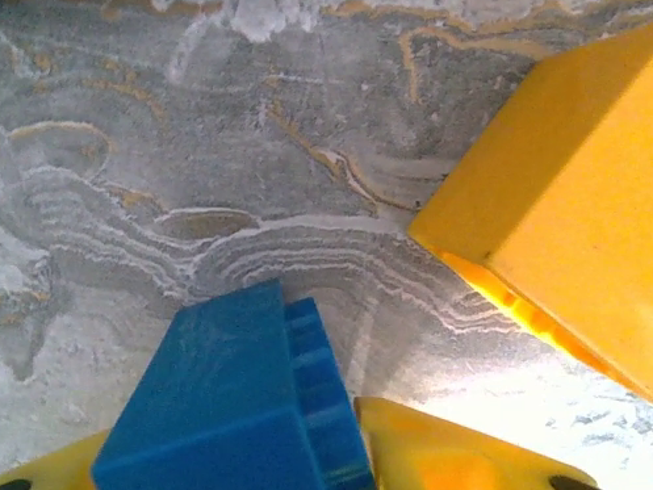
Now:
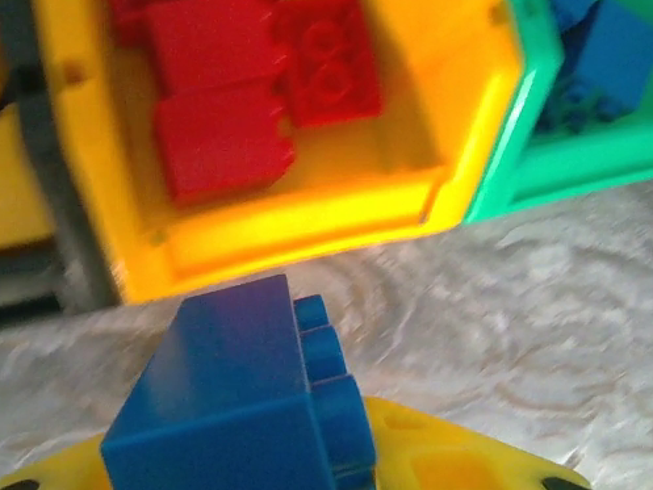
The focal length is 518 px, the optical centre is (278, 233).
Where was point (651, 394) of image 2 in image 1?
out of view
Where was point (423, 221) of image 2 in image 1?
out of view
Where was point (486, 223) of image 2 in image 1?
out of view
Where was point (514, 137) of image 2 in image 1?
out of view
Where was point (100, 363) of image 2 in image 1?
[365, 77]
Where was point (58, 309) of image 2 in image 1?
out of view
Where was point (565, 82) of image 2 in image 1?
out of view
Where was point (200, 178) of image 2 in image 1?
out of view
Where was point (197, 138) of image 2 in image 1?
out of view
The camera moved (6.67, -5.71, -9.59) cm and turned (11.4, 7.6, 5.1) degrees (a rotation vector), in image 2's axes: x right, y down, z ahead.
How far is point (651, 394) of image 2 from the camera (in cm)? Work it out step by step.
In image 1: out of view, so can't triangulate
Depth by eye ~ 23.7 cm
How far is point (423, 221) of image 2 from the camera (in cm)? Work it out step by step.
In image 1: out of view, so can't triangulate
Depth by eye ~ 17.9 cm
